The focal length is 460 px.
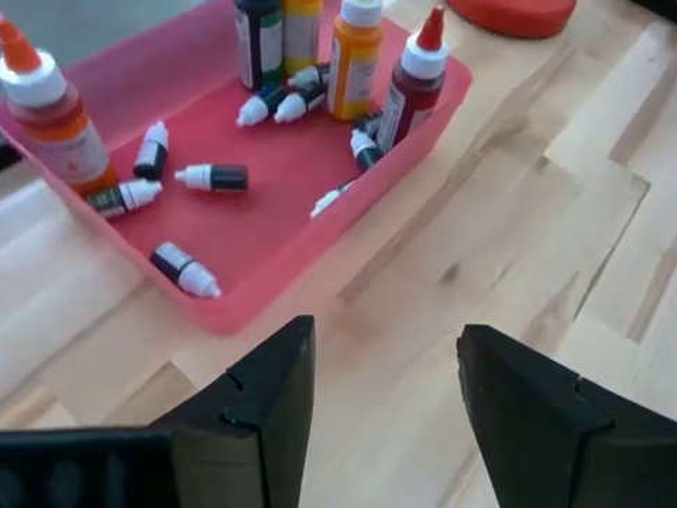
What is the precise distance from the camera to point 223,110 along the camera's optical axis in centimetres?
36.5

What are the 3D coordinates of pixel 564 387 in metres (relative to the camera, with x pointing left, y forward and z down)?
(-0.036, 0.070, 0.021)

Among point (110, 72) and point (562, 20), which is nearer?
point (110, 72)

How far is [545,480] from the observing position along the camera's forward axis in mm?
68

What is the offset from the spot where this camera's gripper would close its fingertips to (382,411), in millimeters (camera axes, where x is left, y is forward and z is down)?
(-12, 150, 70)

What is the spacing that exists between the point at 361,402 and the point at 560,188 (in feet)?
0.777

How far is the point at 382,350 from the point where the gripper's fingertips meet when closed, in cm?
17.3

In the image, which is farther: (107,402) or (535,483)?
(107,402)

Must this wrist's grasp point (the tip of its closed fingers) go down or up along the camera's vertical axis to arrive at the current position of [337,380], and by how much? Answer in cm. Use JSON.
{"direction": "down", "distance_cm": 5.3}

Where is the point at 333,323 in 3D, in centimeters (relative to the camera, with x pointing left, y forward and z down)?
(0.3, 28.4, 4.3)

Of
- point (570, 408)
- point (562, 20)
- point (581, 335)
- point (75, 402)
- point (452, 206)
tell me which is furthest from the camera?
point (562, 20)

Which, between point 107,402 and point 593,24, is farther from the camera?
point 593,24

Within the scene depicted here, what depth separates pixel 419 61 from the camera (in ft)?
0.914

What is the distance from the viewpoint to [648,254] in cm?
33.5

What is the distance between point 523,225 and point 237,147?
22.3 centimetres

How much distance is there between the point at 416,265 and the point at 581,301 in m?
0.117

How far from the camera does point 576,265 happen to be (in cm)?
32.3

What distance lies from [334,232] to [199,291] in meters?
0.092

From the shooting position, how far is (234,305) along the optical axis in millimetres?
238

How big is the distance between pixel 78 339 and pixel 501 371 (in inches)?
10.11

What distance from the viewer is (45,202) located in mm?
308

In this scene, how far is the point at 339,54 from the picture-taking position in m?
0.326

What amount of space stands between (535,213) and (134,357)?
293 millimetres

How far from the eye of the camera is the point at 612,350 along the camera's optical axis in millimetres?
291

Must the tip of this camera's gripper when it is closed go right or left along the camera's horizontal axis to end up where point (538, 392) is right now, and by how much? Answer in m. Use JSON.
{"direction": "right", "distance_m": 0.018}

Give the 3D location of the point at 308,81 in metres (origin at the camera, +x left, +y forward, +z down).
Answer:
(0.024, 0.370, -0.139)

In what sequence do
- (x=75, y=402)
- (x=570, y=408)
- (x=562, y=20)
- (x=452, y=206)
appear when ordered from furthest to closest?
(x=562, y=20), (x=452, y=206), (x=75, y=402), (x=570, y=408)
